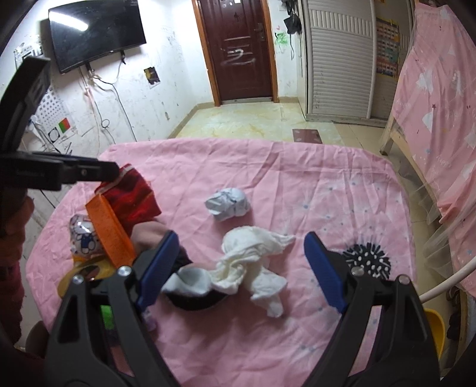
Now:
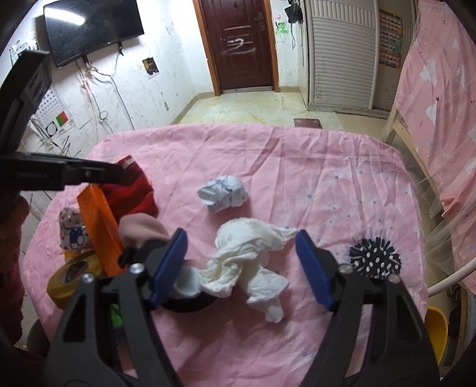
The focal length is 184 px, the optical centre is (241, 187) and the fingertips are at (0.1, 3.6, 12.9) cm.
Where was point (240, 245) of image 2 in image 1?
[245, 249]
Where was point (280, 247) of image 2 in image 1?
[279, 251]
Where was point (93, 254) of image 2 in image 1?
[103, 259]
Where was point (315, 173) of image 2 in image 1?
[311, 185]
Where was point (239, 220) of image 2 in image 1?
[243, 228]
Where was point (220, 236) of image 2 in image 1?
[226, 242]
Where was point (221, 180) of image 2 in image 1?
[226, 192]
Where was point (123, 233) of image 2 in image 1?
[136, 239]
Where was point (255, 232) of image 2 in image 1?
[258, 238]
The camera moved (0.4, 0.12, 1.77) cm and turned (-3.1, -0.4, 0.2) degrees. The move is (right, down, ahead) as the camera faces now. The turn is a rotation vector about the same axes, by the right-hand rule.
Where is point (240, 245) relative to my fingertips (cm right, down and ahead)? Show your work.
In image 1: (245, 249)
Lens distortion: small
With the camera's turn undone = (245, 249) rotated by (3.1, 0.4, -0.2) degrees = (246, 238)
Parallax in y = 238 − 245 = -7 px, too small to triangulate
Estimated depth ≈ 10.5 cm
Right of the camera = (x − centre x) × depth / focal length = (240 − 241) × 10.5 / 184 = -0.1 cm
Down from the camera = (y − centre y) × depth / focal length = (245 − 187) × 10.5 / 184 = 3.3 cm
Offset = (right, down, depth) − fingertips = (-0.1, 3.3, 10.5) − (0.1, 3.6, 12.9) = (-0.2, -0.3, -2.4) cm
Between the fingers? yes
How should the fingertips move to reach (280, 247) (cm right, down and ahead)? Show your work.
In image 1: (279, 251)
Lens distortion: small
With the camera's turn undone = (279, 251) rotated by (3.1, 0.4, -0.2) degrees = (280, 240)
Parallax in y = 240 − 247 = -7 px, too small to triangulate
Estimated depth ≈ 12.2 cm
Right of the camera ≈ 2.7 cm
Down from the camera ≈ 4.2 cm
Offset = (right, down, depth) − fingertips = (2.7, 4.2, 12.2) − (0.1, 3.6, 12.9) = (2.6, 0.6, -0.7) cm
Between the fingers? maybe
